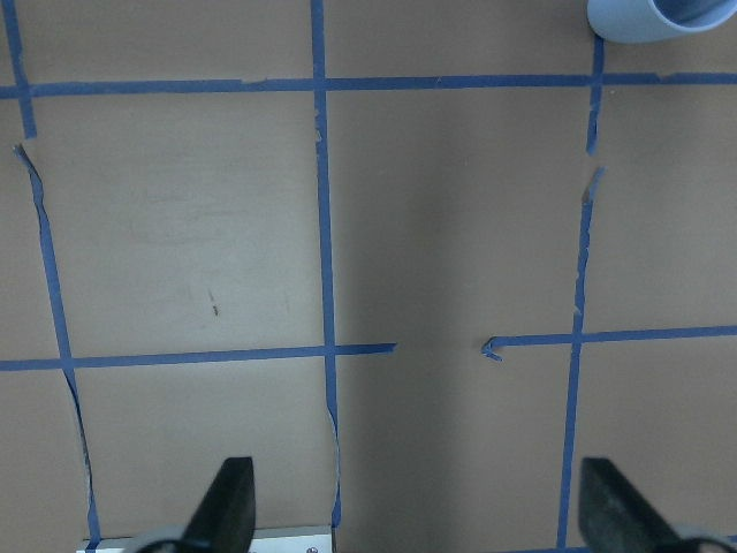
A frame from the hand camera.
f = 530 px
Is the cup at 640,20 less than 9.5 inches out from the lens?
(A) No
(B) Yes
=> (A)
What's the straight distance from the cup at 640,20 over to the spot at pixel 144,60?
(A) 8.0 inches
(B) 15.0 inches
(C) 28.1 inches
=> (B)
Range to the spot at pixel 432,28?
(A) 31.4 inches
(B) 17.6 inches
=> (B)
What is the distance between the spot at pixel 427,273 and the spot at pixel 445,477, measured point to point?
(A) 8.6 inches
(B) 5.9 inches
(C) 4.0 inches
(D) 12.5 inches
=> (A)
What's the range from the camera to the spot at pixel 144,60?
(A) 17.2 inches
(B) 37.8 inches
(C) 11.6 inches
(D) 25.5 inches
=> (A)
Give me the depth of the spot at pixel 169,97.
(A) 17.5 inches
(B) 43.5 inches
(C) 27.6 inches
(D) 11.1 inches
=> (A)
